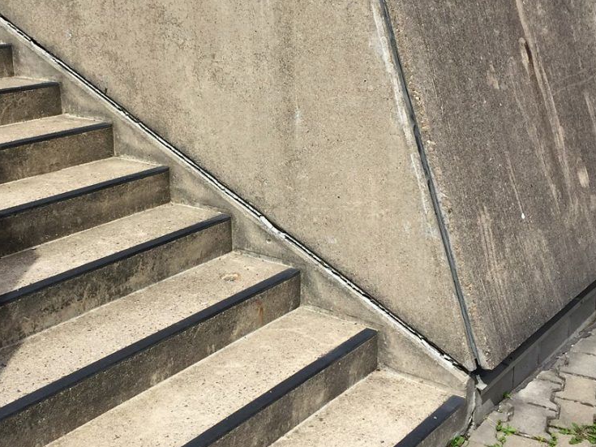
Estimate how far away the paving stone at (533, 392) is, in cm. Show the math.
Edges: (512, 399), (560, 385)
Physical size ≈ 25.0 cm
Size in the image = √((560 - 512)² + (399 - 385)²) = 50 px
Focal length ≈ 820 px
Depth = focal length · physical size / size in the image = 820 · 25.0 / 50 = 410.0 cm
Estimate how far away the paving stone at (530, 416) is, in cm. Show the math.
Edges: (510, 417), (554, 417)
Physical size ≈ 20.7 cm
Size in the image = 554 - 510 = 44 px
Depth = focal length · physical size / size in the image = 820 · 20.7 / 44 = 385.8 cm
